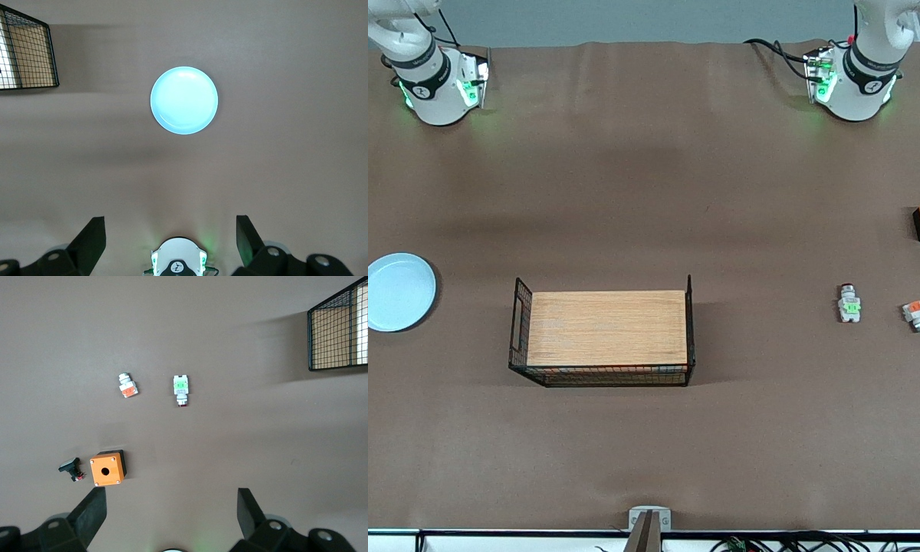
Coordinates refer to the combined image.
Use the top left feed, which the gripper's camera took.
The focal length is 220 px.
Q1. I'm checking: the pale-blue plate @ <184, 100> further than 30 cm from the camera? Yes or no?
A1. yes

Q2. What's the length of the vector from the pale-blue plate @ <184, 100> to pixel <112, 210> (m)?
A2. About 0.427 m, straight-line.

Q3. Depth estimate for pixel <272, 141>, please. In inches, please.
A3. It's 26.2 in away.

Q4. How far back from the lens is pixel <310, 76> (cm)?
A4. Pixel <310, 76> sits about 61.3 cm away.

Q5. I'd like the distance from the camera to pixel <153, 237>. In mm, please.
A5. Somewhere near 754 mm.

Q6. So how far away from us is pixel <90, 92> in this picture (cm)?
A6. Pixel <90, 92> sits about 61.9 cm away.

